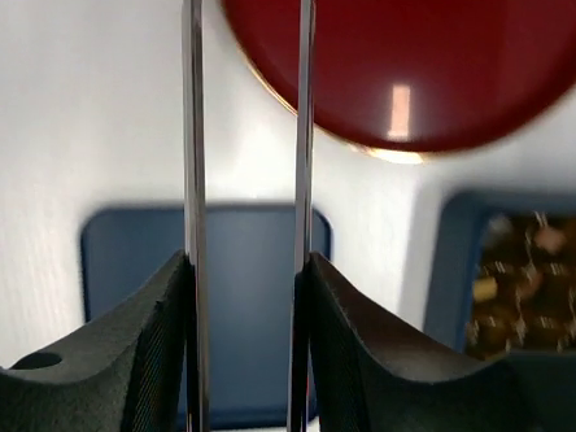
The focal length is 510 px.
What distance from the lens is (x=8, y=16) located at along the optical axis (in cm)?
32.0

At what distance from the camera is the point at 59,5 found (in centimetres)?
32.3

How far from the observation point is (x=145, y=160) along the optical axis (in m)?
0.358

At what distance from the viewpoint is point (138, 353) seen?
3.07 inches

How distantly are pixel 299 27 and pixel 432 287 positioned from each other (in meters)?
0.226

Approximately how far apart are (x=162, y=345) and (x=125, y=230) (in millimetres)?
294

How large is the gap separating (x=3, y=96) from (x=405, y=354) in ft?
1.135

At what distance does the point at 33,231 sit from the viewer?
1.175 ft

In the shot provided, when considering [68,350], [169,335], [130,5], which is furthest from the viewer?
[130,5]

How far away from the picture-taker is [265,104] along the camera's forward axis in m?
0.361

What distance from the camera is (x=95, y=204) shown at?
360 mm

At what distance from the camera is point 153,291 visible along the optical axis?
10.9 centimetres

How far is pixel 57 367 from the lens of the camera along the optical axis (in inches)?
2.66

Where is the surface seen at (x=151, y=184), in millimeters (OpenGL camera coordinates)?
(-99, 23, -363)

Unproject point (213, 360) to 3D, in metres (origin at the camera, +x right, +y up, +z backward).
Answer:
(-0.060, -0.115, -0.407)

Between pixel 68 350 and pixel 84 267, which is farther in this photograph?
pixel 84 267

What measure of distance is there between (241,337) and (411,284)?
0.467 ft

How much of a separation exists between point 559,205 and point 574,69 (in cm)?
10.6

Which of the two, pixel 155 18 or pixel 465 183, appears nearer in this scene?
pixel 155 18

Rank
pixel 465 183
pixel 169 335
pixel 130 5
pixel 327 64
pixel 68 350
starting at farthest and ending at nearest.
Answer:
pixel 465 183 > pixel 327 64 > pixel 130 5 > pixel 169 335 > pixel 68 350

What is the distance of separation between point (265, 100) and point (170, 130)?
0.231ft

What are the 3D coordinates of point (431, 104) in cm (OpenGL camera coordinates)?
(10.4, 8.2, -37.7)

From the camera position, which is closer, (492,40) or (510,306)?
(492,40)
